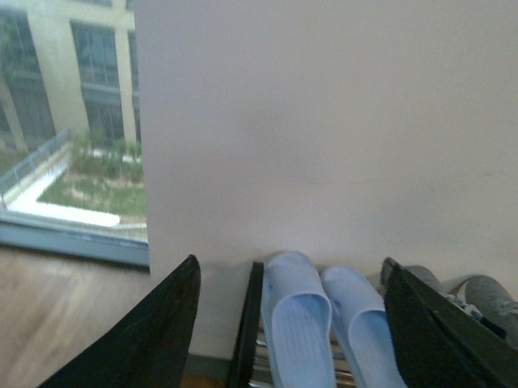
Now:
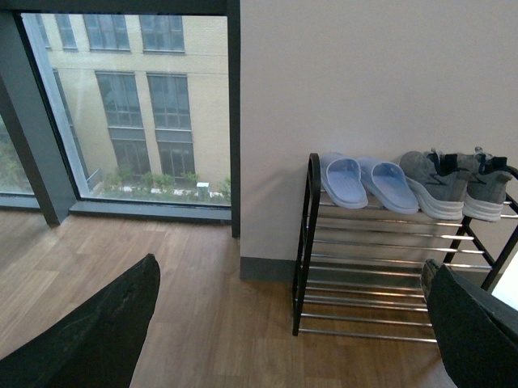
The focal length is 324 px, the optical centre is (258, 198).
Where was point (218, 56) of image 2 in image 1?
hidden
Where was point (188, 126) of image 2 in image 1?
hidden
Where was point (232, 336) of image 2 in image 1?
hidden
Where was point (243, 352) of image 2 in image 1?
hidden
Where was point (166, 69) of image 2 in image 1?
hidden
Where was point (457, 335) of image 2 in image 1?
on the gripper
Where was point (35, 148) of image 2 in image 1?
out of view
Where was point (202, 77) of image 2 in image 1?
hidden
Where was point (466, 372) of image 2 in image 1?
on the gripper
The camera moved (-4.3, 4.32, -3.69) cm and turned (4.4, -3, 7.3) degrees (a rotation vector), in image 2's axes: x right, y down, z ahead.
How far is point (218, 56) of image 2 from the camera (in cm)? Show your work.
In image 1: hidden, so can't triangulate
Depth by eye ≈ 120.3 cm
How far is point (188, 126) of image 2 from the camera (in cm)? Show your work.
In image 1: hidden, so can't triangulate
Depth by eye ≈ 139.5 cm
